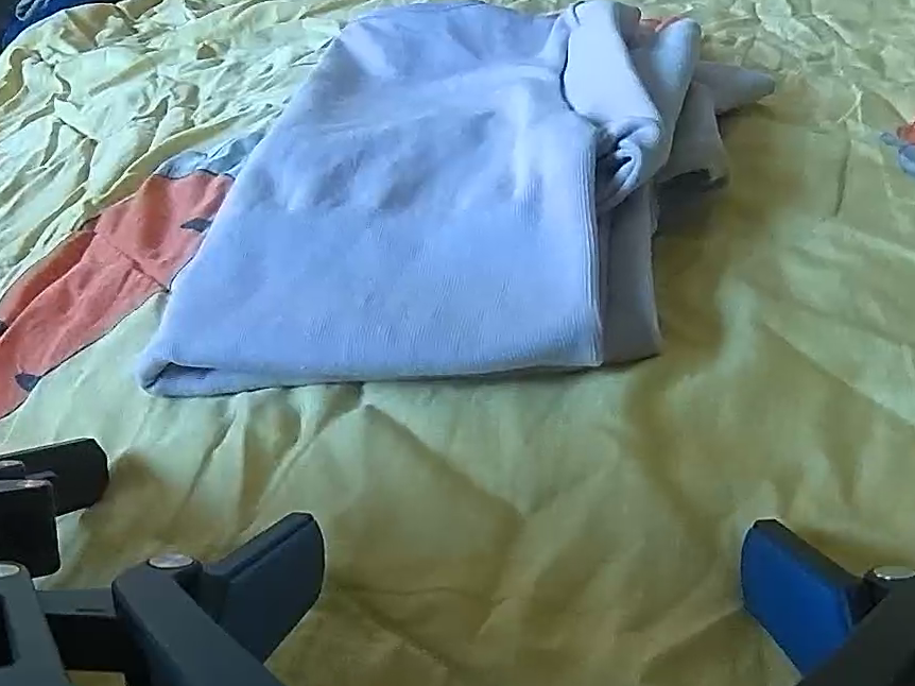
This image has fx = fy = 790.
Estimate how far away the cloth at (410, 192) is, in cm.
26.2
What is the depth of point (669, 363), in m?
0.20
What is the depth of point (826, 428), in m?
0.18
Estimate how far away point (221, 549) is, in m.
0.17
